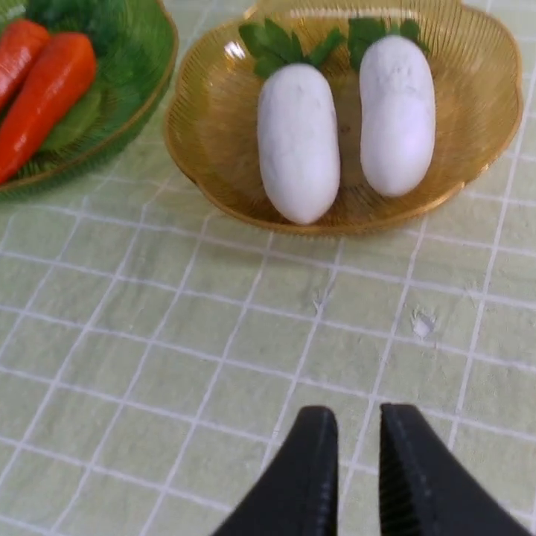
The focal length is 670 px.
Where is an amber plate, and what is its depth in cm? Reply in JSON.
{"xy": [473, 45], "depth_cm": 49.4}
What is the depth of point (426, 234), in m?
0.44
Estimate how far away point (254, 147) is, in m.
0.50
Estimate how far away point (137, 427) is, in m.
0.39
